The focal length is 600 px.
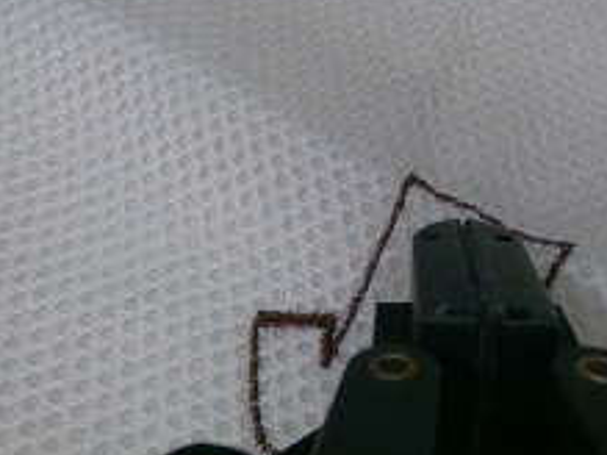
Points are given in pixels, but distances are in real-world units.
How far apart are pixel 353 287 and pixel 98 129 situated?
2.69 inches

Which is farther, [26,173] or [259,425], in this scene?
[26,173]

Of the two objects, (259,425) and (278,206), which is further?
(278,206)

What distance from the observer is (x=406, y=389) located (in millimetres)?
66

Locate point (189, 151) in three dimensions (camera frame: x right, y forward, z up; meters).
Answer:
(-0.023, 0.132, 0.016)

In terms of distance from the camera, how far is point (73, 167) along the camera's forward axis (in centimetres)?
13.6

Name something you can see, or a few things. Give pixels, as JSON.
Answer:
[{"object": "mesh", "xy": [159, 129]}]

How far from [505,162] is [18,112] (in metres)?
0.108

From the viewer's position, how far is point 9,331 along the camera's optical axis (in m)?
0.122

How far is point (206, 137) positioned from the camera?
5.21 inches

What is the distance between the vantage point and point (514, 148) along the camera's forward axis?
4.90 inches

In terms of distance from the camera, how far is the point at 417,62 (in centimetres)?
13.7

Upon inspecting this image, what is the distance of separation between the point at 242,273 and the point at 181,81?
0.158ft

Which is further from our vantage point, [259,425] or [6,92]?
[6,92]

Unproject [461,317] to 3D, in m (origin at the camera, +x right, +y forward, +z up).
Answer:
(0.019, 0.072, -0.011)

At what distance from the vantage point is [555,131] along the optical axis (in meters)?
0.125

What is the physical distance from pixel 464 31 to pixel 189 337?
92mm

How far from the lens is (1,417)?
115 mm
